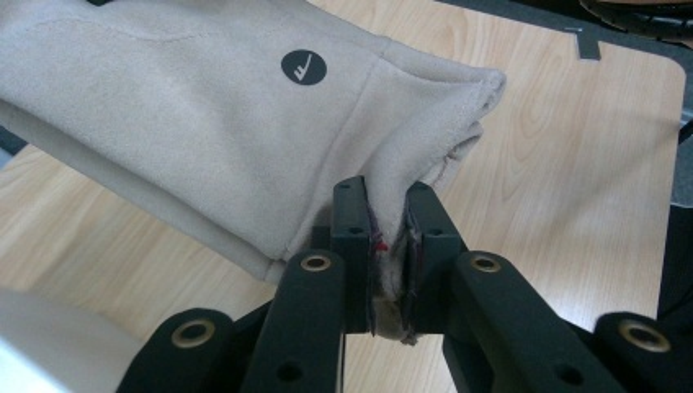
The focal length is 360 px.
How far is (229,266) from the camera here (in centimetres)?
30.1

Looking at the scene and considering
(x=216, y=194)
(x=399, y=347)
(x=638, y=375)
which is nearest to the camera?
(x=638, y=375)

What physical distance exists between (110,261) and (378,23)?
388mm

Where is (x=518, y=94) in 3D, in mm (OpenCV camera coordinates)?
(181, -106, 367)

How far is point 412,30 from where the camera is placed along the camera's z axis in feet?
1.390

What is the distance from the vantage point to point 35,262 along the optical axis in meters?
0.316

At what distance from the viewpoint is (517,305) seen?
0.059m

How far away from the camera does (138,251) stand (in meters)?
0.314

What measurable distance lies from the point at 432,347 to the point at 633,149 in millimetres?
266

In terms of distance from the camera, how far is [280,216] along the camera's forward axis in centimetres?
11.1

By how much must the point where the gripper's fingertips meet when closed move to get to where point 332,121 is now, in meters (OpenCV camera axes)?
(-0.016, -0.036, 0.029)

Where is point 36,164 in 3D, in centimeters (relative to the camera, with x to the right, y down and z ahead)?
(-32.6, -3.3, 37.1)

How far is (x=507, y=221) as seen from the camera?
0.304 metres

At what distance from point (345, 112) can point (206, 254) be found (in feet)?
0.722

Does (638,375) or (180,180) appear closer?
(638,375)

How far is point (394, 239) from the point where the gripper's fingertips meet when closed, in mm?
22

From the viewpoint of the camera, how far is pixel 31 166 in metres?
0.370

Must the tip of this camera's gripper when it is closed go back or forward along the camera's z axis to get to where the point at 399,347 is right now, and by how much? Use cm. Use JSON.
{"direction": "forward", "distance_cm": 14.9}

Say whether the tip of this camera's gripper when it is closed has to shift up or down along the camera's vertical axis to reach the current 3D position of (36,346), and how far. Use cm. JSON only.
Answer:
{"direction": "down", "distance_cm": 6.5}

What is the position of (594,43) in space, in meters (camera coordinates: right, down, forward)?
(0.277, -0.169, 0.390)

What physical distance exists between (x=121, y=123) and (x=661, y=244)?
377 millimetres

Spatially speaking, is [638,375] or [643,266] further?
[643,266]

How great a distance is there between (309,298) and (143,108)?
107 mm

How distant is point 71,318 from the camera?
9.30 inches

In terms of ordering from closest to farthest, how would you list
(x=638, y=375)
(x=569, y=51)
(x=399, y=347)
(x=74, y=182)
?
(x=638, y=375) → (x=399, y=347) → (x=74, y=182) → (x=569, y=51)

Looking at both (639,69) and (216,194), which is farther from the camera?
(639,69)

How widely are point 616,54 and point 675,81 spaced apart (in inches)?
2.35
